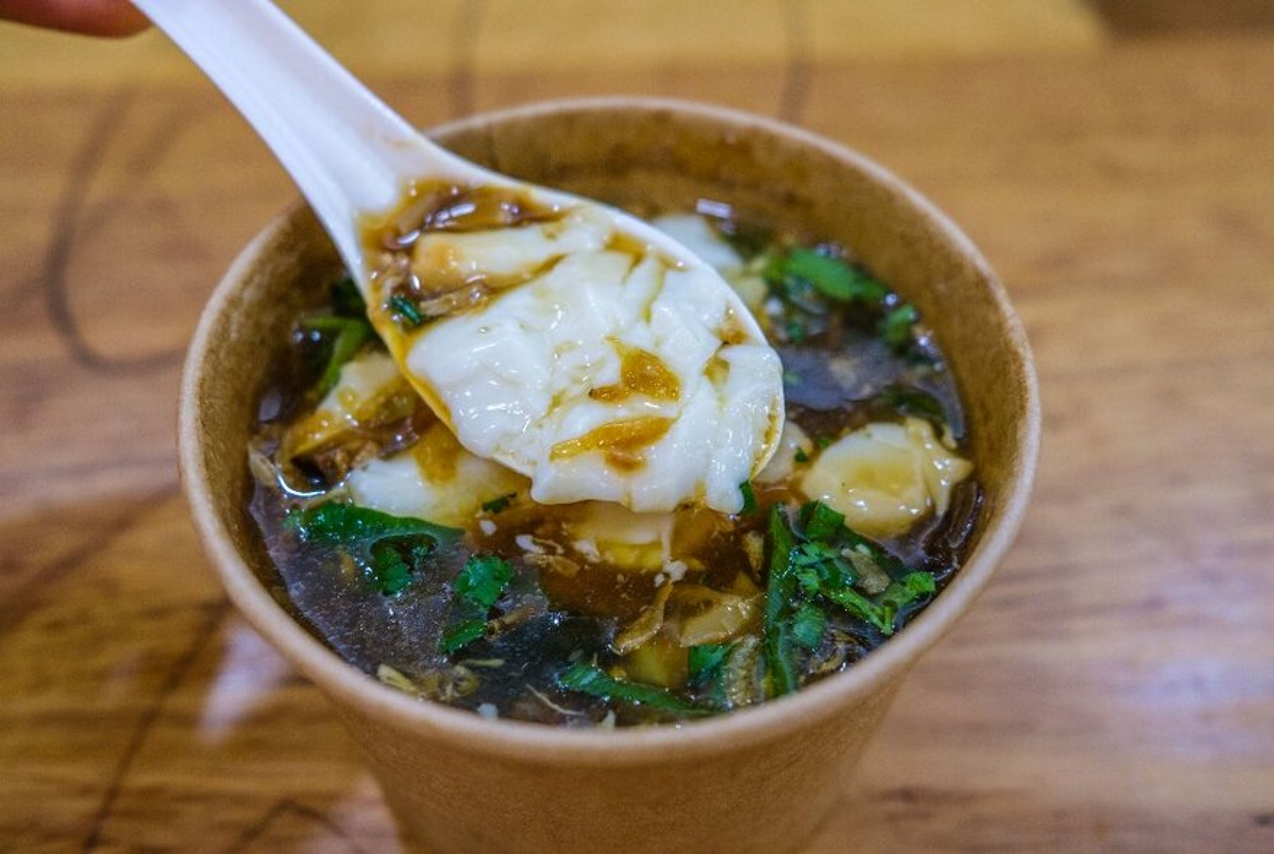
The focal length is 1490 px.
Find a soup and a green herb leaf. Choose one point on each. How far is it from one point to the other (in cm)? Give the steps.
Soup: at (608, 566), depth: about 20.6 cm
Green herb leaf: at (781, 605), depth: about 20.0 cm
Gap in the image plane: about 2.4 cm
Depth gap = 20.6 - 20.0 = 0.6 cm
Total distance = sqrt(gap in the image plane^2 + depth gap^2) = sqrt(2.4^2 + 0.6^2) = 2.5 cm
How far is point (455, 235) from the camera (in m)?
0.224
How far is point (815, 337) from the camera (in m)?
0.240
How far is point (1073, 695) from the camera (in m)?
0.236
